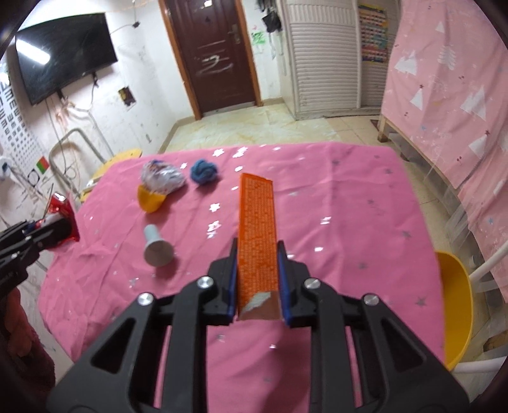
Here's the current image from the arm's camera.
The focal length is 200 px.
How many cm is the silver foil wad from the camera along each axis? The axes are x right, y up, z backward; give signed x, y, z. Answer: (-12.8, 3.2, -24.2)
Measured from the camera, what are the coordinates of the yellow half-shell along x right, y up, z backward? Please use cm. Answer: (-13.5, 0.1, -22.4)
